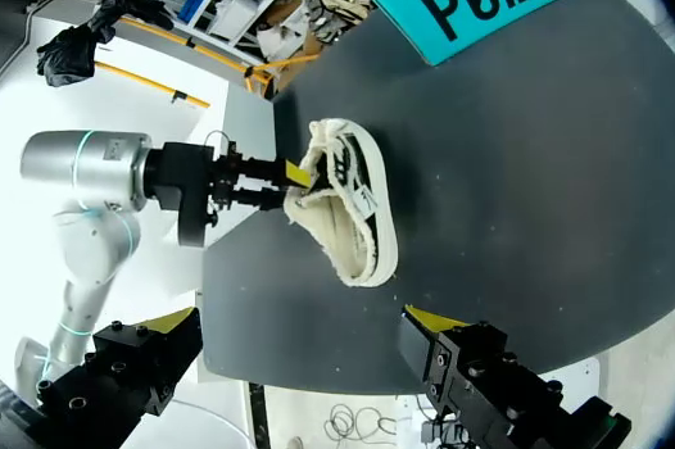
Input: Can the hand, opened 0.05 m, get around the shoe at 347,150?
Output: No
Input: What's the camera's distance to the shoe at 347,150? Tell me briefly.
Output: From where the picture was taken, the shoe at 347,150 is about 13.8 in away.
